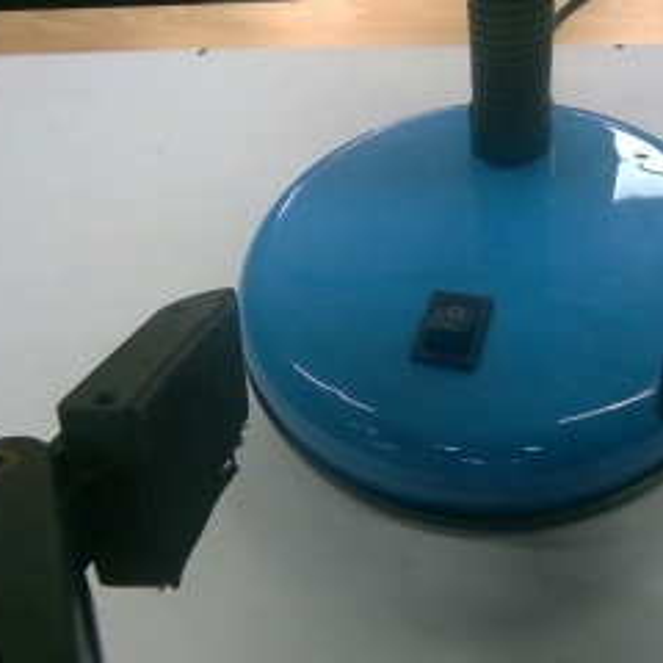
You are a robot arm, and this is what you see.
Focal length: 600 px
Operator: Measure the width of the small black switch near (448, 338) from the image. Tell me briefly.
Robot: I'd say 1.4 centimetres.
Operator: Where along the depth axis is the small black switch near (448, 338), counting from the camera? Tell me briefly.
Robot: The depth is 13.9 centimetres.
